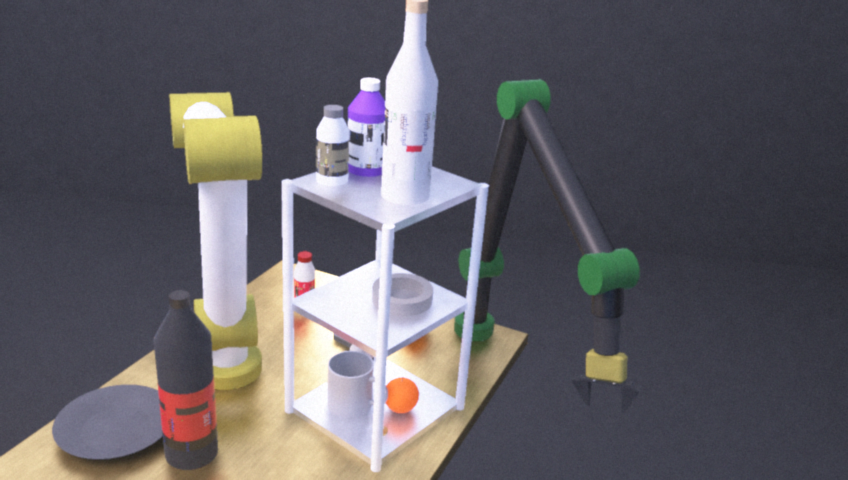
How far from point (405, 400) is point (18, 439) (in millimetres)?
1871

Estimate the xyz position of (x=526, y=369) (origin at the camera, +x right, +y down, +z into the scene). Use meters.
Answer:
(0.417, 0.527, 3.259)

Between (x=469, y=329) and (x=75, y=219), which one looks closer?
(x=469, y=329)

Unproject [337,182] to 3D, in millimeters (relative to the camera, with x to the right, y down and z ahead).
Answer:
(-138, -92, 1278)

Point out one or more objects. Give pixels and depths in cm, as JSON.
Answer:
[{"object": "bottle", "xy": [186, 386], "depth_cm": 125.7}]

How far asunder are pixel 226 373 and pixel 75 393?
1.710 metres

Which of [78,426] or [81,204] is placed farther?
[81,204]

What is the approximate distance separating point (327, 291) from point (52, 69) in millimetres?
3373

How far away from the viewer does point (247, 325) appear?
4.907 feet

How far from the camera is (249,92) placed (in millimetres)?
4101

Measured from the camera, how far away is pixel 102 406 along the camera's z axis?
4.752 ft

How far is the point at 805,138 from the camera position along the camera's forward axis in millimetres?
3971

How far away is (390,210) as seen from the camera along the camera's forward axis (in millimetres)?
1208

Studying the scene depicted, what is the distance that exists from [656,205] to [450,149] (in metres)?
1.119

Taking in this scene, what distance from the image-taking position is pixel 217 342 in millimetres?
1489

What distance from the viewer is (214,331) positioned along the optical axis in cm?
147.8

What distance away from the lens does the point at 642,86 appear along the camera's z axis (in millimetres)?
3924

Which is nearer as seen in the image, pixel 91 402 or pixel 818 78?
pixel 91 402
